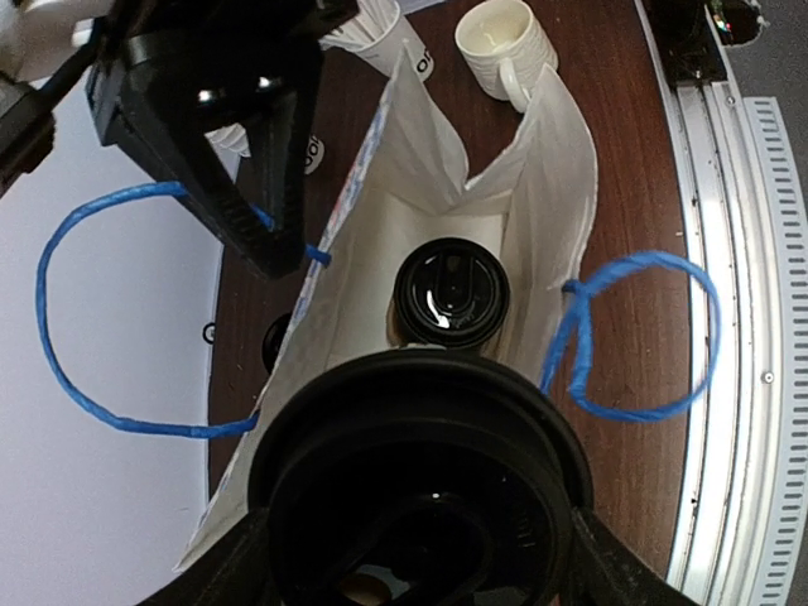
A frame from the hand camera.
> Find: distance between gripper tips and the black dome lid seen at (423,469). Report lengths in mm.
25 millimetres
